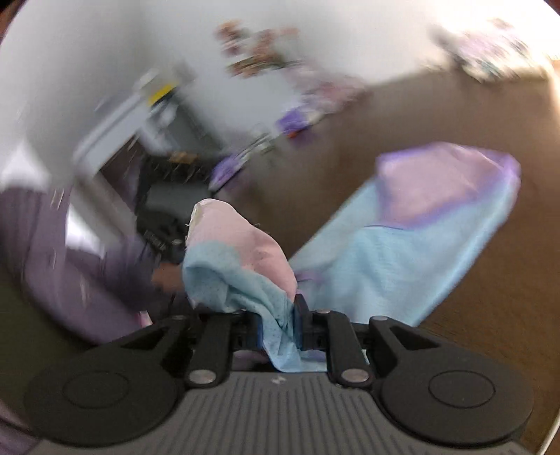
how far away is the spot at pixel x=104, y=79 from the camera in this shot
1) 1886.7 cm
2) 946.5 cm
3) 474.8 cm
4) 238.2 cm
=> 4
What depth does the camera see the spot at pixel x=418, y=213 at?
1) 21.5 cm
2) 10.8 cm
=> 1
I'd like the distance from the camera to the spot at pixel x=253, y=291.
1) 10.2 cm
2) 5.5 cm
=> 1
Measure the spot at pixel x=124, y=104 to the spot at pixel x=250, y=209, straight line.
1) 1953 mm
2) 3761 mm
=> 2
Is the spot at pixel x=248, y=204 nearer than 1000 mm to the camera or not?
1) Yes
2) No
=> 1
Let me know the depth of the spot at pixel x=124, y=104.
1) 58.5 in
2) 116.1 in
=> 2
